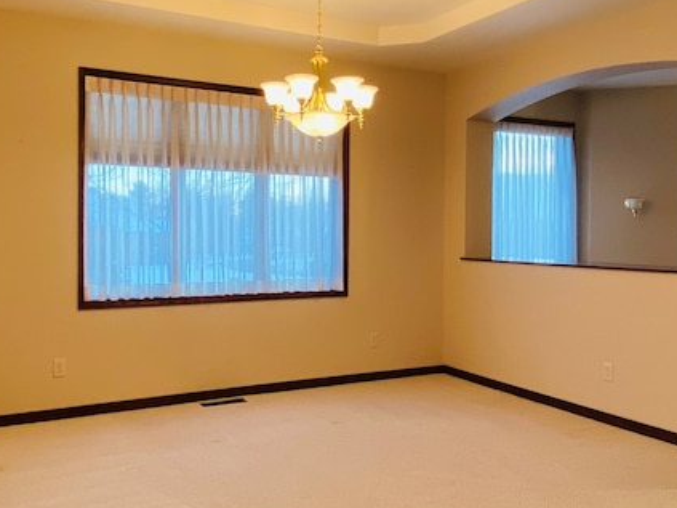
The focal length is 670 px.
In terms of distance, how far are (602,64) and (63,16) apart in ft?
11.5

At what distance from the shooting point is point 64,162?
432 cm

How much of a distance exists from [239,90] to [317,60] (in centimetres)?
142

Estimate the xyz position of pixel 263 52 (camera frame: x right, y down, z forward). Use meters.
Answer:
(-0.57, -1.52, 5.01)

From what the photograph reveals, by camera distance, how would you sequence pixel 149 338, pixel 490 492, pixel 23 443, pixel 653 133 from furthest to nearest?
pixel 653 133, pixel 149 338, pixel 23 443, pixel 490 492

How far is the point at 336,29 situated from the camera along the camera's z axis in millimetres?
4850

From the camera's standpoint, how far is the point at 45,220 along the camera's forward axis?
4280 millimetres

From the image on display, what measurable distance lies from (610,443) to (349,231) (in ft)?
7.98

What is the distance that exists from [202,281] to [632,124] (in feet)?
15.6

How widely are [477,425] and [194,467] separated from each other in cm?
183

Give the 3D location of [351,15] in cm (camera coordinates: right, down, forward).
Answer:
(9, -169, 474)

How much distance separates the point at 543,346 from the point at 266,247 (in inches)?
85.2

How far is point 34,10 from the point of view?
4138 mm

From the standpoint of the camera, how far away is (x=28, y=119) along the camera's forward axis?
4212 mm

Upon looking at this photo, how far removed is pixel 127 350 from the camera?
4.57 m

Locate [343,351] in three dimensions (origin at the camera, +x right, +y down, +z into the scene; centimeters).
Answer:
(4, 79, 544)

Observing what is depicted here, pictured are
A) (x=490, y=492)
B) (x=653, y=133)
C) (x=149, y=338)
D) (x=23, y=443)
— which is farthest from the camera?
(x=653, y=133)

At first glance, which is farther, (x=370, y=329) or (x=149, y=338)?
(x=370, y=329)

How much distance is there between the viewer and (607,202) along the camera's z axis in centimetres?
706

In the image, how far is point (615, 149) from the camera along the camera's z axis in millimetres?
7000

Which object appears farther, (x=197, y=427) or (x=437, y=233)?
(x=437, y=233)

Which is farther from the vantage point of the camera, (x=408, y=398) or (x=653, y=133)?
(x=653, y=133)

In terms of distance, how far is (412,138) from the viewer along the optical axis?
5721 millimetres
